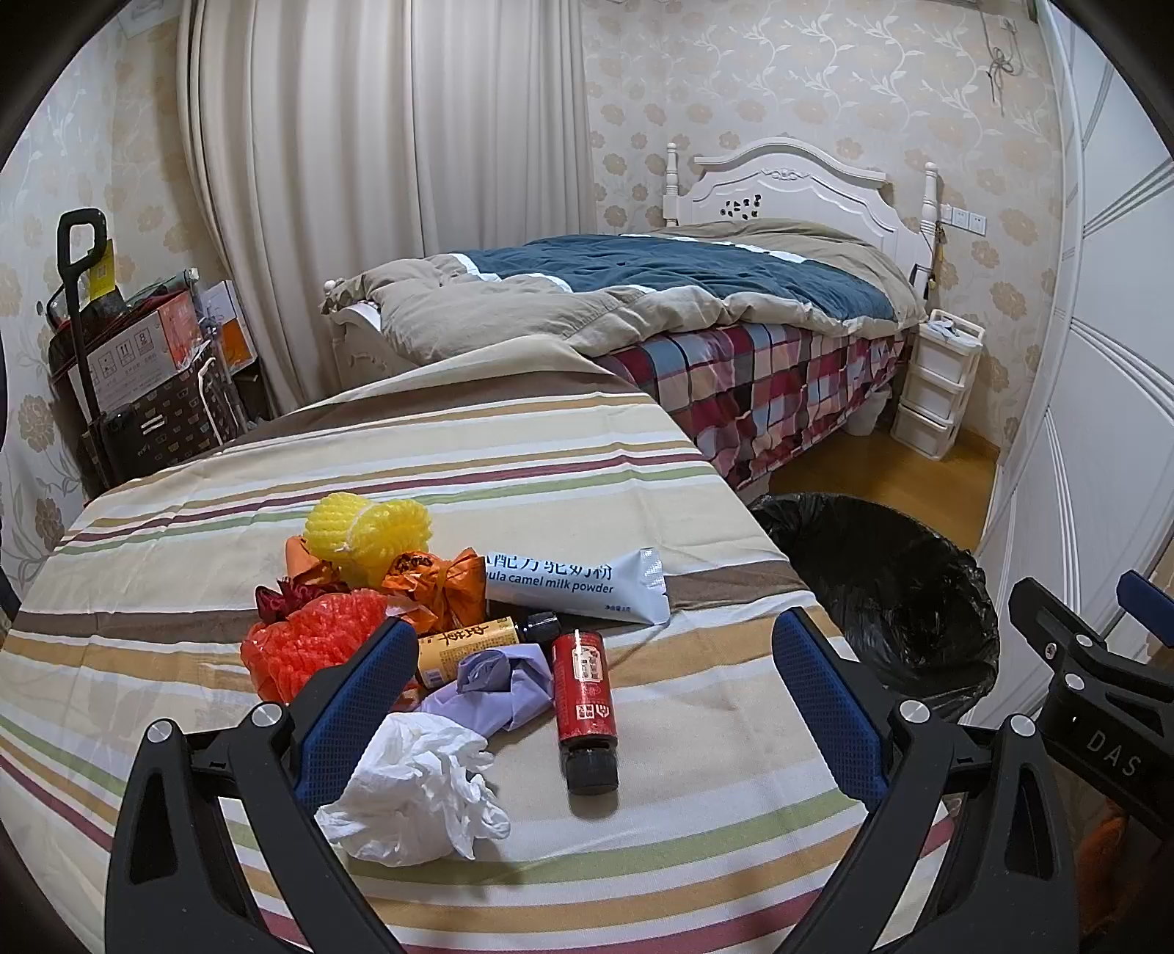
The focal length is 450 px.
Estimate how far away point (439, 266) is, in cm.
107.3
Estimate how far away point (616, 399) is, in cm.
43.5
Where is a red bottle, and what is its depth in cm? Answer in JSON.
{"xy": [585, 710], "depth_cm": 16.2}
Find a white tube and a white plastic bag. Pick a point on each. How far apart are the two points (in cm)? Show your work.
White tube: pixel (625, 588), depth ≈ 21.6 cm
White plastic bag: pixel (417, 800), depth ≈ 11.1 cm
Gap in the image plane ≈ 8.9 cm
Depth gap = 21.6 - 11.1 = 10.5 cm
Straight-line distance = √(gap in the image plane² + depth gap²) = √(8.9² + 10.5²) = 13.8 cm
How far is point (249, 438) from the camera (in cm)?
39.8
